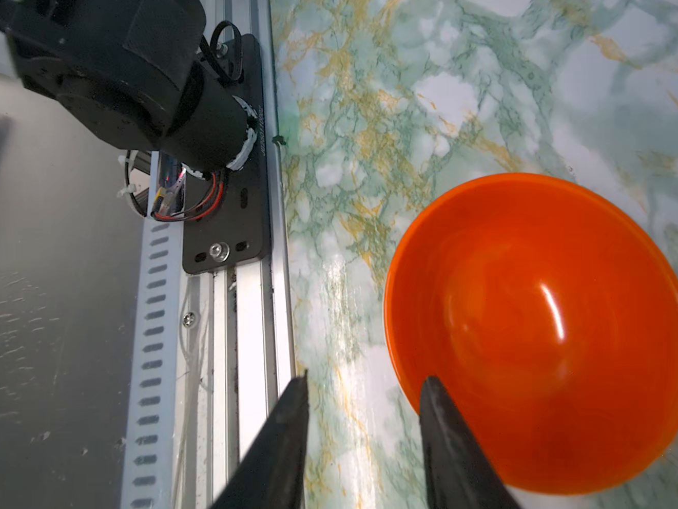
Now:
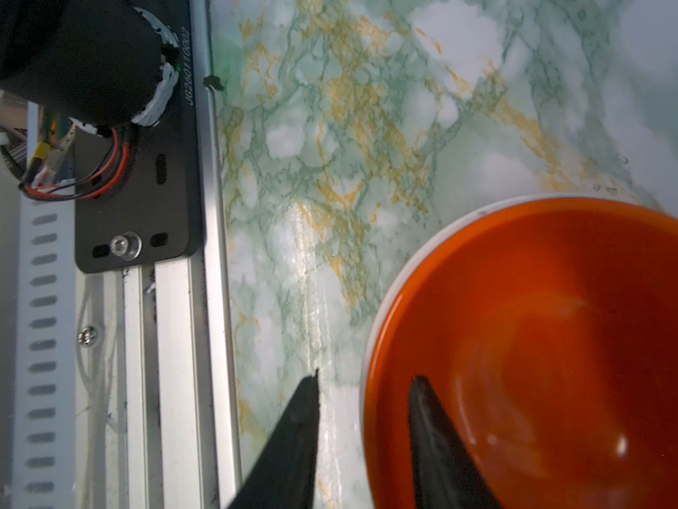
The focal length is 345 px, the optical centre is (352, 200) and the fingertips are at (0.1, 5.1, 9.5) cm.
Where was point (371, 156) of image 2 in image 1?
[389, 180]
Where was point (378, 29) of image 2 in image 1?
[391, 96]
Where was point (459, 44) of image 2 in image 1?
[447, 101]
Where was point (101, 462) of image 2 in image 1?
[194, 415]
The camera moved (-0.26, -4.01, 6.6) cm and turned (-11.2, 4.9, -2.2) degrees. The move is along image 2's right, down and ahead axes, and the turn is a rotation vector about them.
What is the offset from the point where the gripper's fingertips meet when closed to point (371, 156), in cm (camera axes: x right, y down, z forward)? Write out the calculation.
Same point in image 1: (389, 180)
Lens distortion: small
Corrected for the turn = (389, 180) rotated by (11.2, -4.9, 2.2) degrees = (362, 112)
Disparity in y = 112 - 156 = -44 px
Pixels from centre = 112 - 200 = -88 px
Depth = (focal length · move down - pixels from centre · move ahead) / disparity = (345 · (-4.01) - (-88) · 6.6) / (-44) = (-1383.45 - (-580.8)) / (-44) = -802.65 / (-44) = 18.2 cm
Right of the camera ≈ 1.0 cm
Down from the camera ≈ -2.1 cm
Offset = (right, down, depth) - fingertips = (1.0, -2.1, 18.2) - (0.1, 5.1, 9.5) = (0.9, -7.2, 8.7) cm
If I closed now, would that point be between the fingertips? no
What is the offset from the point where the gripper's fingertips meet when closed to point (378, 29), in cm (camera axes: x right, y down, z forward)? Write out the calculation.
Same point in image 1: (391, 96)
Lens distortion: small
Corrected for the turn = (391, 96) rotated by (11.2, -4.9, 2.2) degrees = (369, 19)
Disparity in y = 19 - 29 = -10 px
Pixels from centre = 19 - 200 = -181 px
Depth = (focal length · move down - pixels from centre · move ahead) / disparity = (345 · (-4.01) - (-181) · 6.6) / (-10) = (-1383.45 - (-1194.6)) / (-10) = -188.85 / (-10) = 18.9 cm
Right of the camera ≈ 1.4 cm
Down from the camera ≈ -8.8 cm
Offset = (right, down, depth) - fingertips = (1.4, -8.8, 18.9) - (0.1, 5.1, 9.5) = (1.3, -13.9, 9.4) cm
If I closed now, would that point be between the fingertips? no
